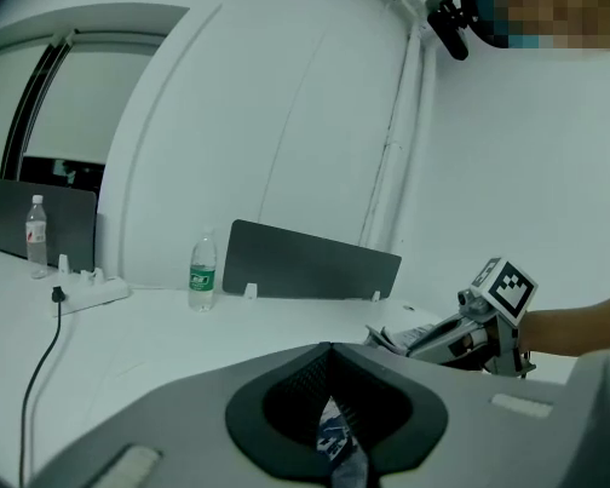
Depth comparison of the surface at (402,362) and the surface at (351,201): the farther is the surface at (351,201).
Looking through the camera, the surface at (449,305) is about 0.76 m away.
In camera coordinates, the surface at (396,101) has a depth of 0.82 m.
